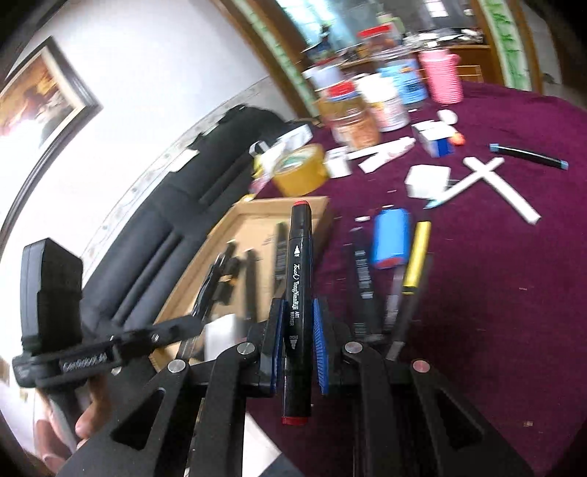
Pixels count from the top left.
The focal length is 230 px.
Would the spot at (240,100) be farther from the viewpoint than the spot at (237,215)? Yes or no? yes
Checking: how far is the spot at (150,237) from my camera right now? A rough figure will do. 99 cm
From the camera, how far is the spot at (353,174)? A rough figure will do. 36 cm
Camera distance of the spot at (424,344)? A rough figure will do. 16 cm
What depth does the camera see the spot at (156,331) at? A rough figure will do. 13 cm
distance from the spot at (240,100) to the spot at (150,237)? A rough figure will do. 120 cm
Camera distance of the spot at (231,188)? A rough figure will do. 121 cm
